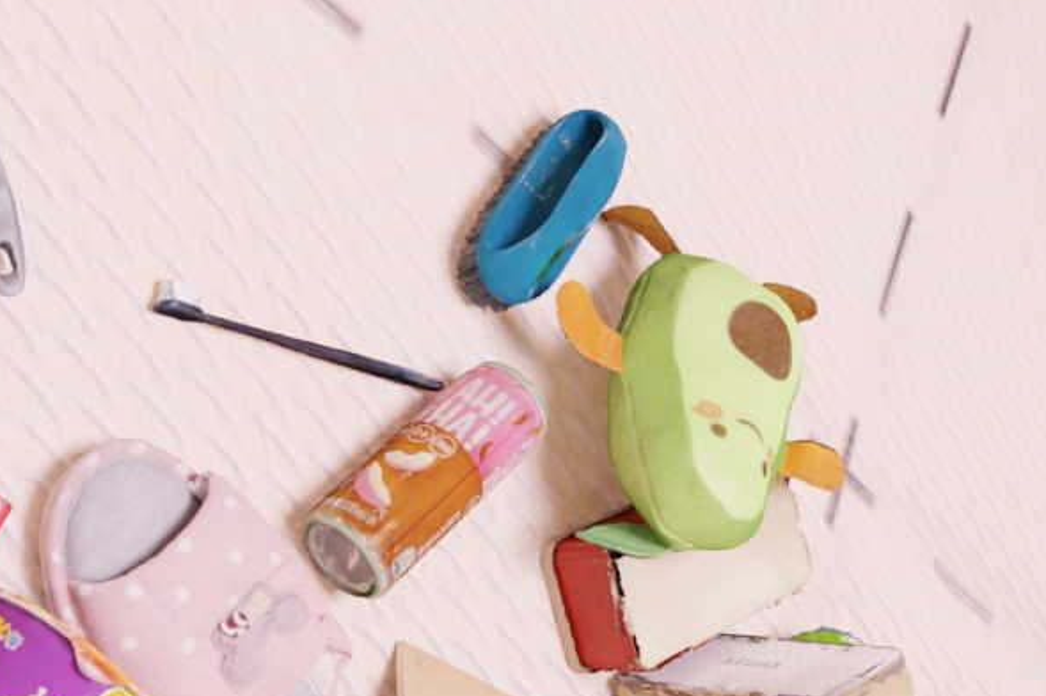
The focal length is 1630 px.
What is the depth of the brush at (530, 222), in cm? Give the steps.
Opposite edges: (606, 114), (479, 305)
Real span across the view ≈ 13.0 cm
Apparent span = sqrt((606 - 479)^2 + (305 - 114)^2) = 229 px
Distance from the camera = focal length * real span / apparent span = 1630 * 13.0 / 229 = 92.5 cm
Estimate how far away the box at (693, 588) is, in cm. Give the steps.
Opposite edges: (556, 617), (809, 550)
Real span across the view ≈ 15.6 cm
Apparent span = sqrt((809 - 556)^2 + (617 - 550)^2) = 262 px
Distance from the camera = focal length * real span / apparent span = 1630 * 15.6 / 262 = 97.1 cm
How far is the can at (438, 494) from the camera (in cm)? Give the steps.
Opposite edges: (321, 575), (528, 381)
Real span across the view ≈ 15.0 cm
Apparent span = sqrt((528 - 321)^2 + (575 - 381)^2) = 284 px
Distance from the camera = focal length * real span / apparent span = 1630 * 15.0 / 284 = 86.1 cm
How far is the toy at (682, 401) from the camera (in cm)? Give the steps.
Opposite edges: (649, 210), (649, 554)
Real span across the view ≈ 19.8 cm
Apparent span = 554 - 210 = 344 px
Distance from the camera = focal length * real span / apparent span = 1630 * 19.8 / 344 = 93.8 cm
